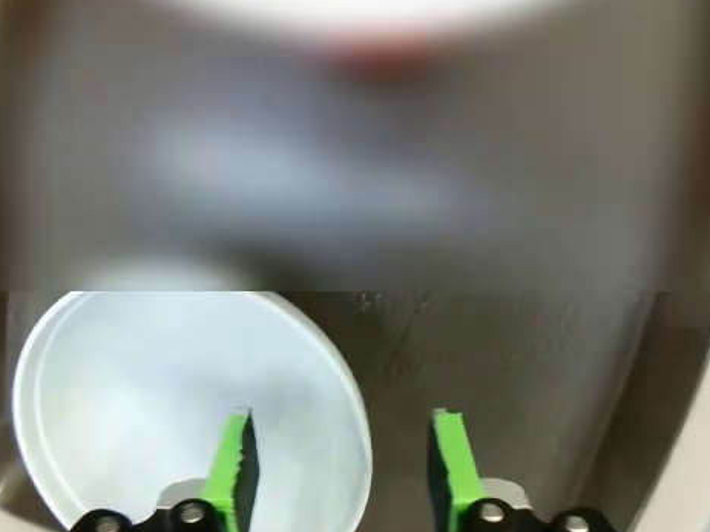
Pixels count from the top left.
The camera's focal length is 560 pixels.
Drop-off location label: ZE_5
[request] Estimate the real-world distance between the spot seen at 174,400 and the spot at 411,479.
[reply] 0.098 m
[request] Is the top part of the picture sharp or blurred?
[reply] Very blurred.
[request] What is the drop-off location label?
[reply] The drop-off location label is ZE_5.
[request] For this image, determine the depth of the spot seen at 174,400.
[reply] 0.181 m
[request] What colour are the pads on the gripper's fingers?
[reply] The finger pads are bright green and black.
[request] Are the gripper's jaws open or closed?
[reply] They are open.
